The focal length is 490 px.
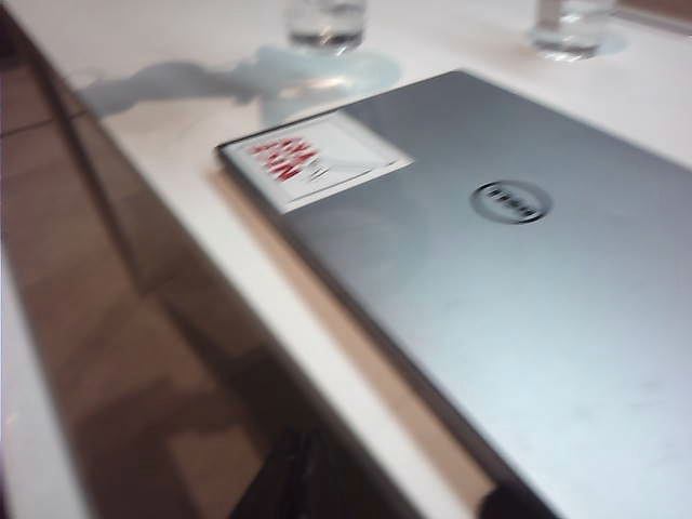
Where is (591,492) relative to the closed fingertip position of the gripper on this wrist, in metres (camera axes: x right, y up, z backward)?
(0.086, -0.039, -0.064)

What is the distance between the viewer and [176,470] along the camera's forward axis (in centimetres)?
94.3

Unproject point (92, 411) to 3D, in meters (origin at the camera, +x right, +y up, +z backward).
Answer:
(-0.550, -0.325, -1.046)

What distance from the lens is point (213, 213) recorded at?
30.5 cm

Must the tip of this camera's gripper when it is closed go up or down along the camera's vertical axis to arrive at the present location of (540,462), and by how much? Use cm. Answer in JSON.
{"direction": "down", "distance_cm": 3.2}

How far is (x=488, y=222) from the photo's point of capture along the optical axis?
262mm

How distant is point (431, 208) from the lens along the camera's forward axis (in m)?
0.273

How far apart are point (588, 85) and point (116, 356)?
1104 mm

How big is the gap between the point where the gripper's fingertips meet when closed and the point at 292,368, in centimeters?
13.2

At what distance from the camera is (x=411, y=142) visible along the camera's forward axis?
0.327 metres

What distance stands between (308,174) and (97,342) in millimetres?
1083

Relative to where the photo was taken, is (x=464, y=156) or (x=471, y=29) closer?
(x=464, y=156)

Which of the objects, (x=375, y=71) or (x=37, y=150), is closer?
(x=375, y=71)

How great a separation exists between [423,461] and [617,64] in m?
0.449

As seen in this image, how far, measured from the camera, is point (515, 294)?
8.78 inches

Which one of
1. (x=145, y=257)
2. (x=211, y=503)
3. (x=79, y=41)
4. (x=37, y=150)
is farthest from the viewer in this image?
(x=37, y=150)

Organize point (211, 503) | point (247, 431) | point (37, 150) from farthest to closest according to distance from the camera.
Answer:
1. point (37, 150)
2. point (247, 431)
3. point (211, 503)

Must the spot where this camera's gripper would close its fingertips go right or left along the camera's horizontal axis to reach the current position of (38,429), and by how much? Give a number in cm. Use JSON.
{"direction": "left", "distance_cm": 11.9}

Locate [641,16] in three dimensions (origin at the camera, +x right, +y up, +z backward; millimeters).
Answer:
(339, 283, -576)

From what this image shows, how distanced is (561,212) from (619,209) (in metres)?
0.031

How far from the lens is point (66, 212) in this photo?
61.50 inches

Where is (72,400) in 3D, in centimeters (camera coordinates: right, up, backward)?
(-60.2, -30.8, -106.5)

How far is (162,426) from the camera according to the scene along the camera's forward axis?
3.326 ft

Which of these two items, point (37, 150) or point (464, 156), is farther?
point (37, 150)

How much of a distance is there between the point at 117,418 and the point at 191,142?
2.843ft

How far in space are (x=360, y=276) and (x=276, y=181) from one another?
9.7 centimetres

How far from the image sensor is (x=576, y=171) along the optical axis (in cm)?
29.5
